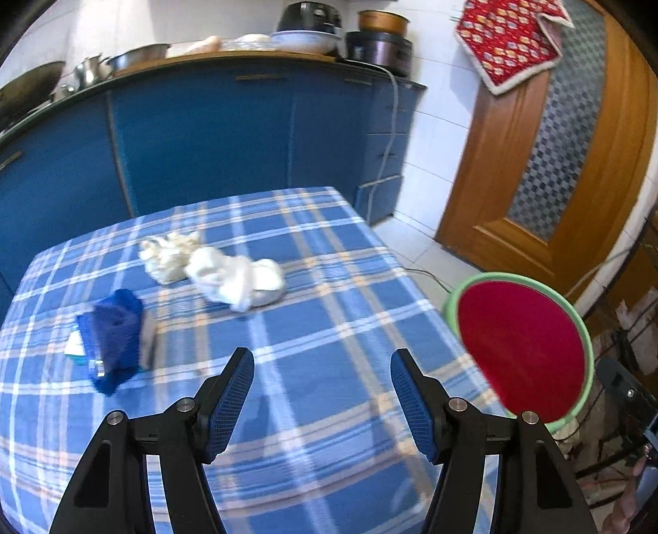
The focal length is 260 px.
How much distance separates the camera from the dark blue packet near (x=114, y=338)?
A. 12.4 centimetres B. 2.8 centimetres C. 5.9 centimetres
A.

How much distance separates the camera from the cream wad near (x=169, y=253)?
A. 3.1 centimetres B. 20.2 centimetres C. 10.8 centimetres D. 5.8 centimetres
B.

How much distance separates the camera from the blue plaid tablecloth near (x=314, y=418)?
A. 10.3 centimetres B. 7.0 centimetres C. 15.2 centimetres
C.

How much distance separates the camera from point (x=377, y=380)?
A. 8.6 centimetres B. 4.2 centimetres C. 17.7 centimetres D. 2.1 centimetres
C.

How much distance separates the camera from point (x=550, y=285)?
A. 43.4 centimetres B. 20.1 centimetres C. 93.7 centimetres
C.

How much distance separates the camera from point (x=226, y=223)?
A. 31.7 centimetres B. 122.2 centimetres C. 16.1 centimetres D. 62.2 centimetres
A.

